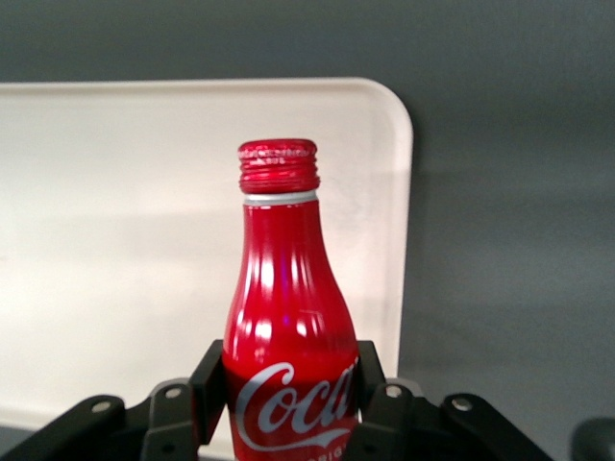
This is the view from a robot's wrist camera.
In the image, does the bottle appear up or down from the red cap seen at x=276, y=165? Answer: down
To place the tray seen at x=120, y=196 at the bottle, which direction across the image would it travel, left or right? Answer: right
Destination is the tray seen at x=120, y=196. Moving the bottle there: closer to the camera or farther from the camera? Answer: farther
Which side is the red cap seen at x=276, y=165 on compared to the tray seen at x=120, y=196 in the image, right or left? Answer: right
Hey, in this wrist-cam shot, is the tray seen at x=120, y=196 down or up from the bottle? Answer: up
